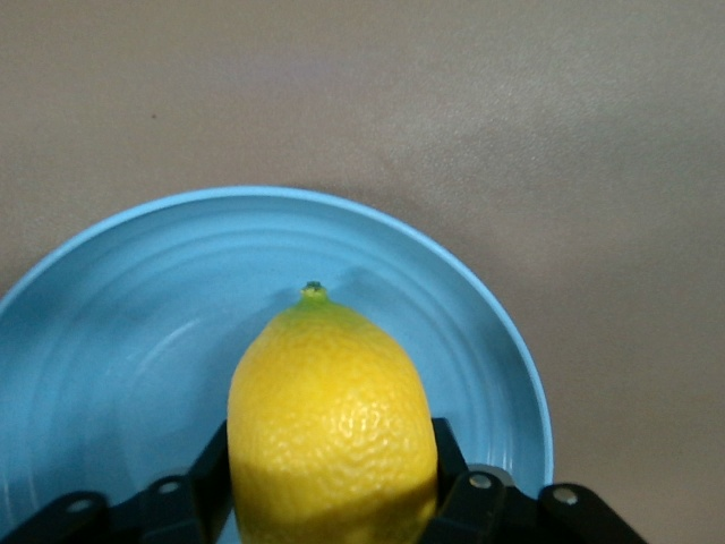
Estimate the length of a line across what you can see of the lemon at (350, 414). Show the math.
Physical span ≈ 5.6 cm
Endpoints: (228, 414), (429, 414)
Span in the image = 429 − 228 = 201 px
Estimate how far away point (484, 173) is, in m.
0.16
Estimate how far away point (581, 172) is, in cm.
16.4
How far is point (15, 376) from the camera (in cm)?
13.9
